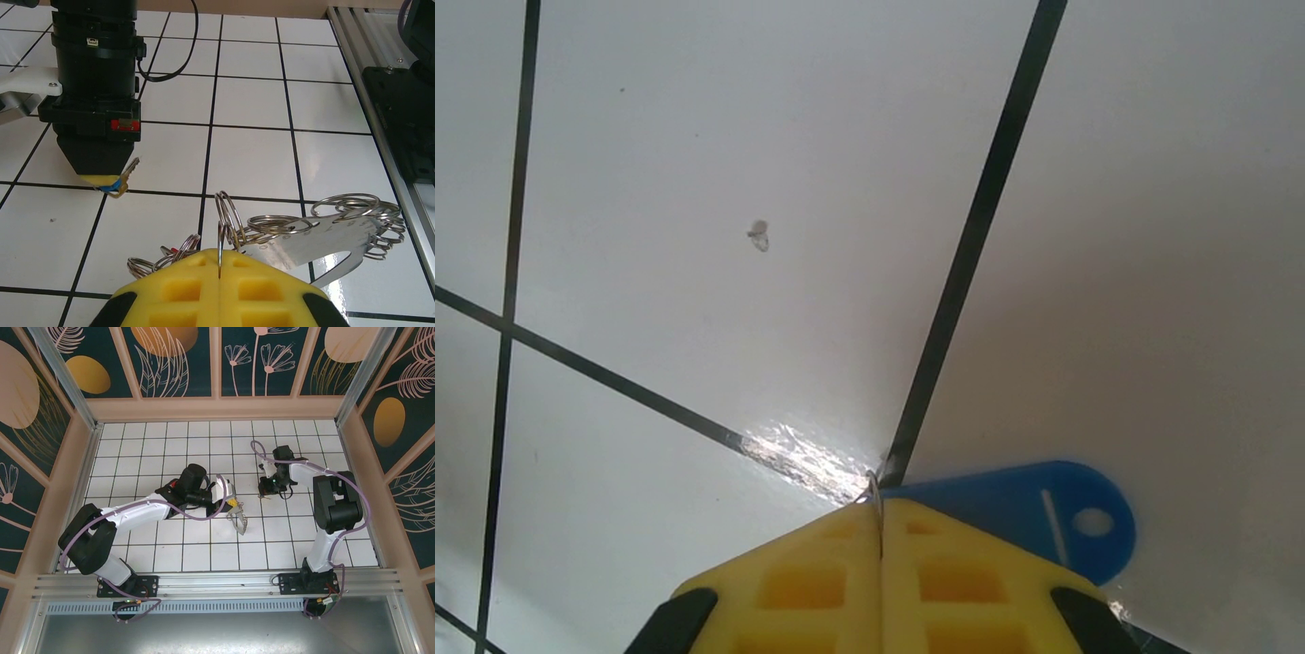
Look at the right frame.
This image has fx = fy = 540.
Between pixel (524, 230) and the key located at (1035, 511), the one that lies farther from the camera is pixel (524, 230).
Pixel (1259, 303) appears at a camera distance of 74 mm.
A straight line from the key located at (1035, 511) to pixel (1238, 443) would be 32 mm long.
